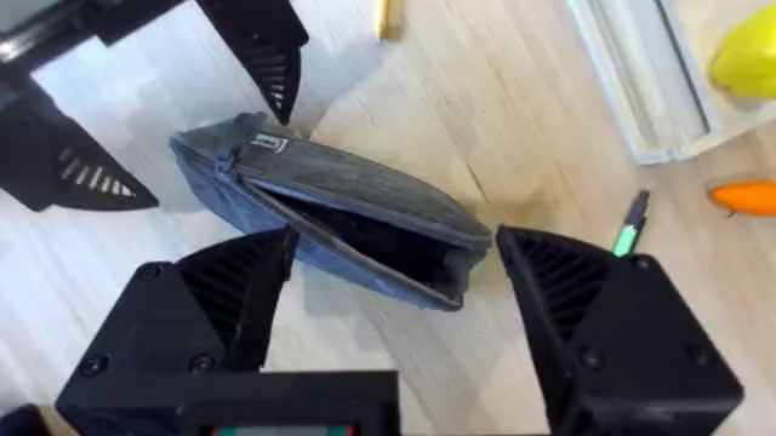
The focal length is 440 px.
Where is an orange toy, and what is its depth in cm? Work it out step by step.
Pixel: (746, 198)
Edge pixels: (742, 182), (742, 212)
Span in pixels = 212 − 182 = 30 px
Physical span ≈ 2.5 cm
Distance = focal length × physical span / span in pixels = 440 × 2.5 / 30 = 36.7 cm
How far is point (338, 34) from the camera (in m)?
0.372
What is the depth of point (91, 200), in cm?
26.2
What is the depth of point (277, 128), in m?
0.347
